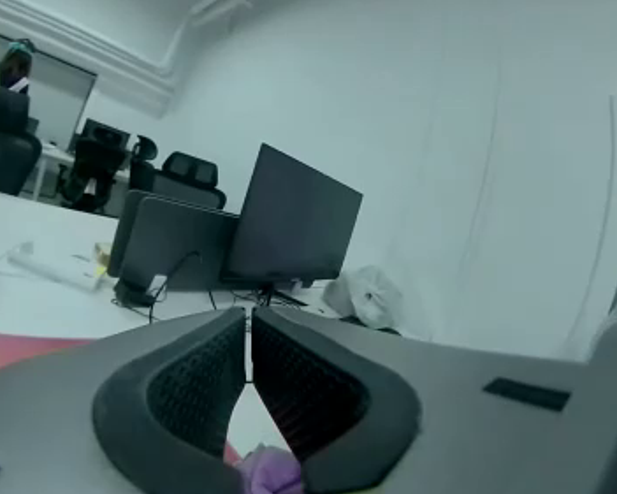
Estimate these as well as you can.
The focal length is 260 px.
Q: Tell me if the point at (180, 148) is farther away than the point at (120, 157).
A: yes
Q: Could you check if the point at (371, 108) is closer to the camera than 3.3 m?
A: yes
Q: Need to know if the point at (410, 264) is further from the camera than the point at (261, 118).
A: no
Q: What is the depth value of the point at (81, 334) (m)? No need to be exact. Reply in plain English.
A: The camera is separated from the point at (81, 334) by 0.4 m.
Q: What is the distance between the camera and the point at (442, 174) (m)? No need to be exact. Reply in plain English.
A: The distance from the camera to the point at (442, 174) is 1.2 m.
